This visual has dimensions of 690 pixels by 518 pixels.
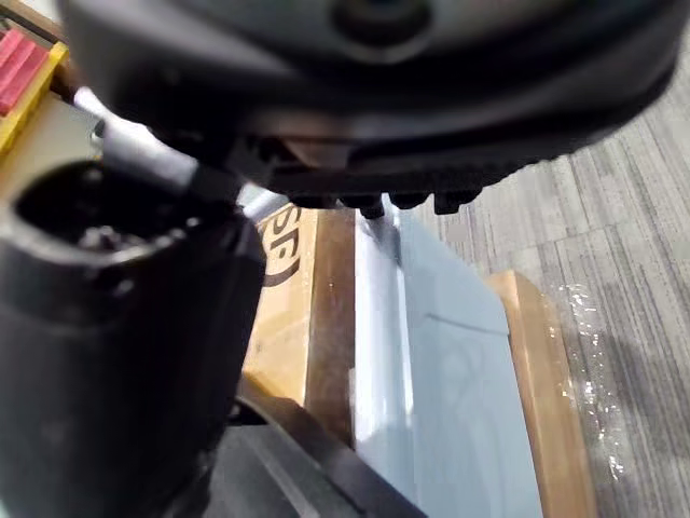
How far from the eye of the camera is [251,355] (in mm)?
212

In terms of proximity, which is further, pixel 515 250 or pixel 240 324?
pixel 515 250

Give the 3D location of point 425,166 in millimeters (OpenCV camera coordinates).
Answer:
(14, -20, 65)

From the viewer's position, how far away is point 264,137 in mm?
55

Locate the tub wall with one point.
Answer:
[432, 357]

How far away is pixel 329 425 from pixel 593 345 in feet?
2.02

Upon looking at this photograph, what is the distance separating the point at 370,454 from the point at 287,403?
0.134ft

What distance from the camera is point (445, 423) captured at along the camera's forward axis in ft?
0.62

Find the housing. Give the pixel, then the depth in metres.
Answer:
(290, 463), 0.125 metres

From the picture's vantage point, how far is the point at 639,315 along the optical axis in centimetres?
56.2

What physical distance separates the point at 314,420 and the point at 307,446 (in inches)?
0.48

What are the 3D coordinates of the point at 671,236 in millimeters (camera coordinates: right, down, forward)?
(558, -54, 572)

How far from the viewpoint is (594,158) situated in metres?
0.70

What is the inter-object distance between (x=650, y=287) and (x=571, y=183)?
26.3 cm

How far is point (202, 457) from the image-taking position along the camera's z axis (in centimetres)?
6.7

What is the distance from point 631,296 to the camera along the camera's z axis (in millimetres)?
579

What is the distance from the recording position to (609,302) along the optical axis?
0.59 m

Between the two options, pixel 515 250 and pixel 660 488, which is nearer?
pixel 660 488

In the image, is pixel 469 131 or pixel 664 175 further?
pixel 664 175
